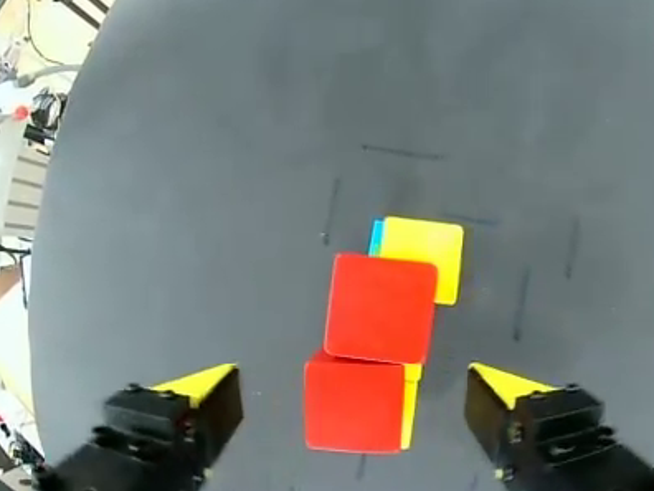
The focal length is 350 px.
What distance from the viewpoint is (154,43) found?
0.273 m

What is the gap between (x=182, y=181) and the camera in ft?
0.820

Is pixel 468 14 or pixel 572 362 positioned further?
pixel 468 14

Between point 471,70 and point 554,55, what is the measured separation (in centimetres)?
7.4

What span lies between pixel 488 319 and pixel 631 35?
11.45 inches

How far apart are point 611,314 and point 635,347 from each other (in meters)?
0.038

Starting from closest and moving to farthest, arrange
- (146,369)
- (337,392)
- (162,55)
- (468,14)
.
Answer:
1. (337,392)
2. (468,14)
3. (146,369)
4. (162,55)

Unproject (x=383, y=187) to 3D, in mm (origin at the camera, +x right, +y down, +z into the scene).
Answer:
(36, -37, 217)

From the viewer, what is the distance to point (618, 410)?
16.8 cm

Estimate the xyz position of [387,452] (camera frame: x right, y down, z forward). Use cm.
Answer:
(1.8, 6.6, 9.7)

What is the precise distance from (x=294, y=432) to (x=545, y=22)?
369mm

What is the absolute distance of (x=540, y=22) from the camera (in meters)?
0.198

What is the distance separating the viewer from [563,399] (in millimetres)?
64

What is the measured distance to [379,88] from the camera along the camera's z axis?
0.729 ft

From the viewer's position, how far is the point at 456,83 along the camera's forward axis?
21.1 cm

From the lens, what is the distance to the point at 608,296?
0.586ft

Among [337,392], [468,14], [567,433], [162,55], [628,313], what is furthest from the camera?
[162,55]

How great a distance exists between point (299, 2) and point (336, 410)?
0.293 meters

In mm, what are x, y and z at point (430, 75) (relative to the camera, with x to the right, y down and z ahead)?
(69, -119, 215)

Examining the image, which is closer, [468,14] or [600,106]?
[600,106]

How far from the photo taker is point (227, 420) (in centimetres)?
9.6

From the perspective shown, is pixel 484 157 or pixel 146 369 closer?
pixel 484 157

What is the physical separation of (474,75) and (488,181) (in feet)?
0.260
